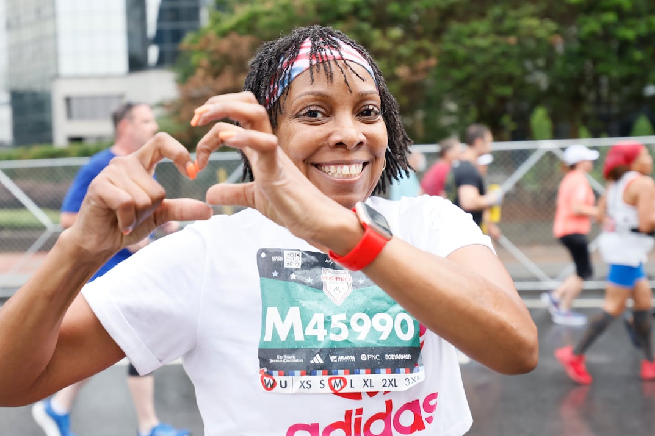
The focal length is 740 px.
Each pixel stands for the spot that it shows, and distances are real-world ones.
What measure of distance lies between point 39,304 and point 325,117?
0.59 meters

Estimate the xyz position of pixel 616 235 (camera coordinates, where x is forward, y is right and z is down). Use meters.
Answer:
(5.58, 2.14, 0.13)

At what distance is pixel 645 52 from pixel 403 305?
58.0 ft

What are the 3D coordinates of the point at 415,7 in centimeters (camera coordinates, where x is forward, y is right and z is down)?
(1674, 197, -476)

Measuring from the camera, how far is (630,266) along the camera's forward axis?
551 cm

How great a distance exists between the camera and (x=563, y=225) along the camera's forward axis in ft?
23.7

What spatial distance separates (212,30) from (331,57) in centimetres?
1814

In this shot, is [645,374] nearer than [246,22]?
Yes

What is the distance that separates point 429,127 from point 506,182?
23.7 feet

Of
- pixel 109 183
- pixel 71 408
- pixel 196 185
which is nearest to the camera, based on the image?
pixel 109 183

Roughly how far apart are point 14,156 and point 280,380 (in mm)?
32631

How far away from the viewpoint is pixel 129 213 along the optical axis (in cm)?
102

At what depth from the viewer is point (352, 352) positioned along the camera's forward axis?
1320mm

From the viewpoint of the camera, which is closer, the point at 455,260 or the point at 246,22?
the point at 455,260

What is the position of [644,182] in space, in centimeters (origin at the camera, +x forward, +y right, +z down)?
(548, 229, -26)

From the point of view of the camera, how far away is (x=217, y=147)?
1018 mm

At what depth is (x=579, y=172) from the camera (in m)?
7.21

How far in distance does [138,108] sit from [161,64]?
38.3 m

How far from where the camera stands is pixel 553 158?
1060 cm

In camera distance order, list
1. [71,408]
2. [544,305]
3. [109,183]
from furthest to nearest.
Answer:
[544,305]
[71,408]
[109,183]

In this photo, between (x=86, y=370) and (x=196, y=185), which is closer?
(x=86, y=370)

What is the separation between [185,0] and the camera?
40.0 m

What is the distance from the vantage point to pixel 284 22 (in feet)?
55.4
